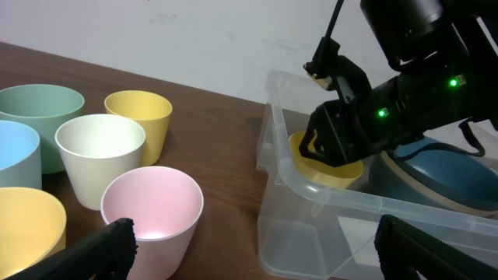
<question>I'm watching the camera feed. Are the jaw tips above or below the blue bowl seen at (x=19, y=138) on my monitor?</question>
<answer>The jaw tips appear below the blue bowl seen at (x=19, y=138) in the picture.</answer>
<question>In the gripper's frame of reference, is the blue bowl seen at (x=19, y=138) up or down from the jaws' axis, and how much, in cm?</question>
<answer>The gripper should go 2.8 centimeters down.</answer>
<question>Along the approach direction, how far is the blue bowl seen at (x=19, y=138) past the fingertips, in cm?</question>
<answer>13.7 centimeters ahead.</answer>
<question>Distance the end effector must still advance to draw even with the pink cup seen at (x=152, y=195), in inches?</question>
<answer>Roughly 4.7 inches.</answer>
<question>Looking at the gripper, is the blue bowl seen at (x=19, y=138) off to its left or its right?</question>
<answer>Confirmed: left.</answer>
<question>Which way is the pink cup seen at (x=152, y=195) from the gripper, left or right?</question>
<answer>Left, no doubt.</answer>
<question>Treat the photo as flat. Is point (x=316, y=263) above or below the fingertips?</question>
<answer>Point (x=316, y=263) appears below the fingertips in the photo.</answer>
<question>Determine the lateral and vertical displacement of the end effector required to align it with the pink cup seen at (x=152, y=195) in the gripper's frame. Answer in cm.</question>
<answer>You'd move 9.2 centimeters left and 7.9 centimeters down.</answer>
